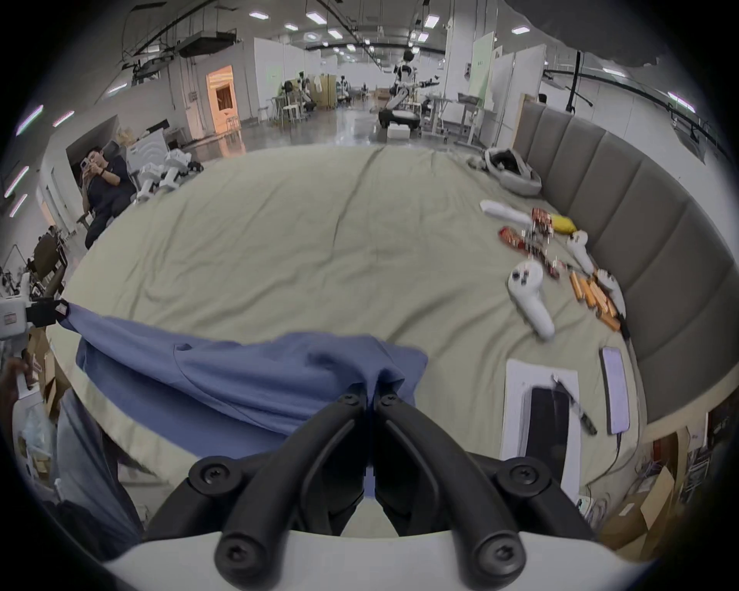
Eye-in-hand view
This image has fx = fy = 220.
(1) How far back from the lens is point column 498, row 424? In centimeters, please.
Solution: It's about 19.7 cm away.
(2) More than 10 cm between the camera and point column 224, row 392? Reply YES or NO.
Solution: YES
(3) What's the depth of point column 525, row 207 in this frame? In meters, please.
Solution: Depth: 0.505 m.
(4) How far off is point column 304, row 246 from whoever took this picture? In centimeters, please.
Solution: Estimated at 36.5 cm.
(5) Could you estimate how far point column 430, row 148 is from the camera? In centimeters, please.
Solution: I'd say 250.4 cm.
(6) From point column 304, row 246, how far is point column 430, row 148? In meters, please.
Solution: That's roughly 3.049 m.
